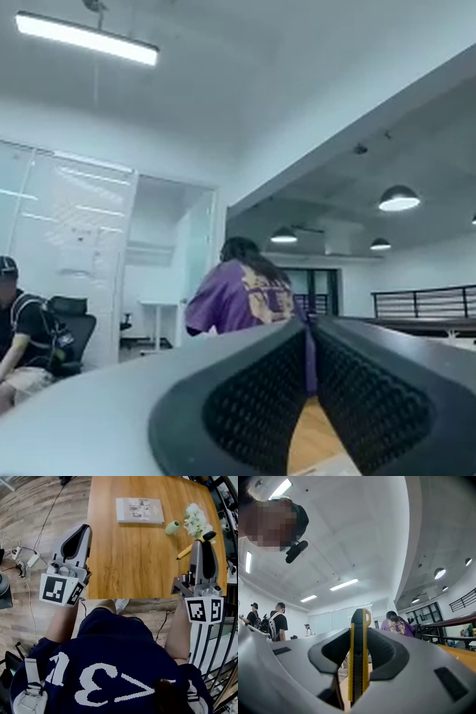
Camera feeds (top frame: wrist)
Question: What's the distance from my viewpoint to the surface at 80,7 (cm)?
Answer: I'd say 217.6 centimetres.

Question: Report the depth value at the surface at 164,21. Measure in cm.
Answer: It's roughly 244.2 centimetres from the lens.

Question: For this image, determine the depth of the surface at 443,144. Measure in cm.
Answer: 328.9 centimetres or so.

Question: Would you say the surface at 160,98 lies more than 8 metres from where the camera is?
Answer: No.

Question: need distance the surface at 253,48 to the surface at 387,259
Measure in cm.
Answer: Close to 719.0 centimetres.

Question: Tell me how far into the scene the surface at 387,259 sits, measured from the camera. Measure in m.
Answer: Maybe 7.568 metres.

